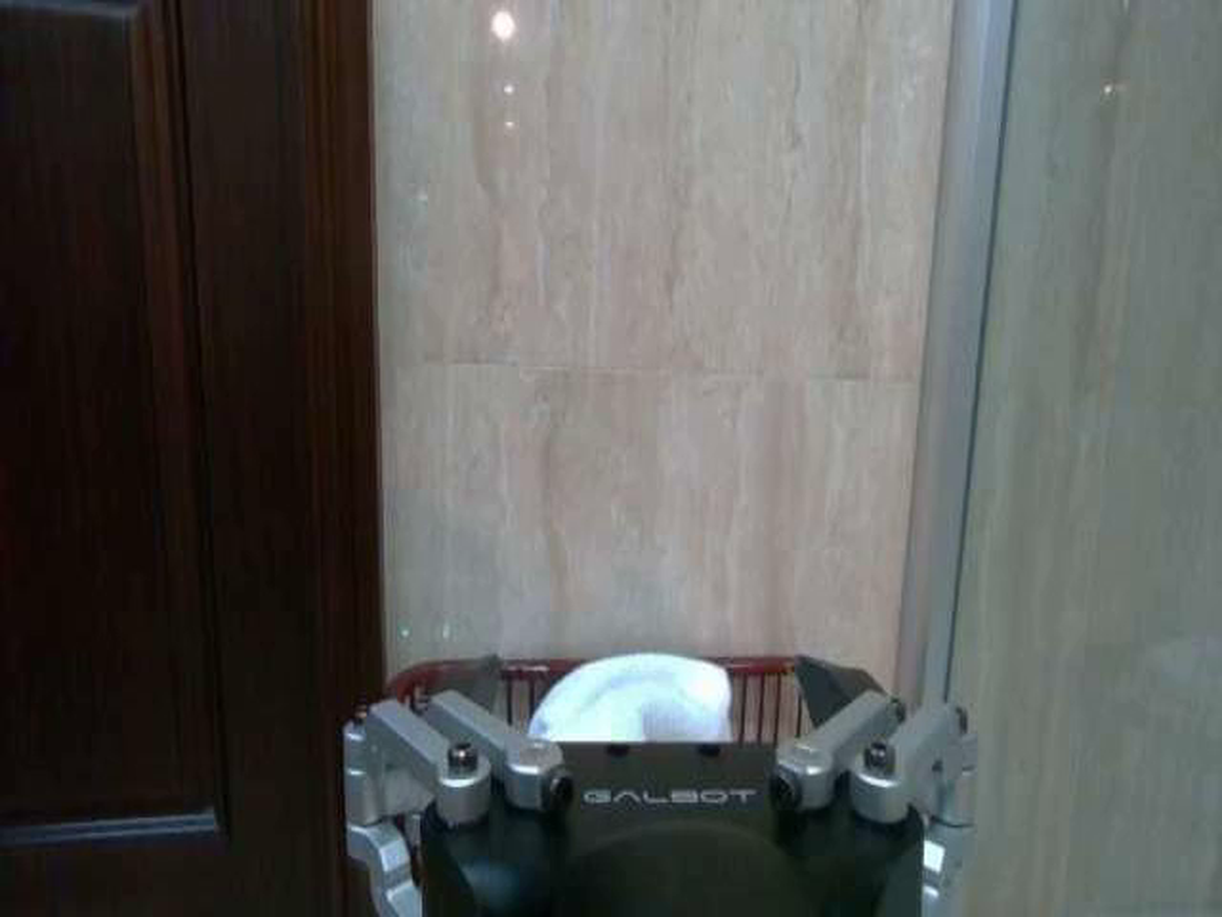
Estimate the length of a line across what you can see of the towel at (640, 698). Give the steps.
Actual span ~ 15.9 cm
Edge pixels: (545, 698), (730, 698)
Span in pixels = 730 - 545 = 185 px
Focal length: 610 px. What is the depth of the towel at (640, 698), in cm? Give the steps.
Distance from the camera = focal length * actual span / span in pixels = 610 * 15.9 / 185 = 52.4 cm
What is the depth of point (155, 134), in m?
0.550
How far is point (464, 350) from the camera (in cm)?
51.6
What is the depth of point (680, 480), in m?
0.554
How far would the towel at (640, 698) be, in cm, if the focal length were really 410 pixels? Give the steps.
Distance from the camera = focal length * actual span / span in pixels = 410 * 15.9 / 185 = 35.2 cm
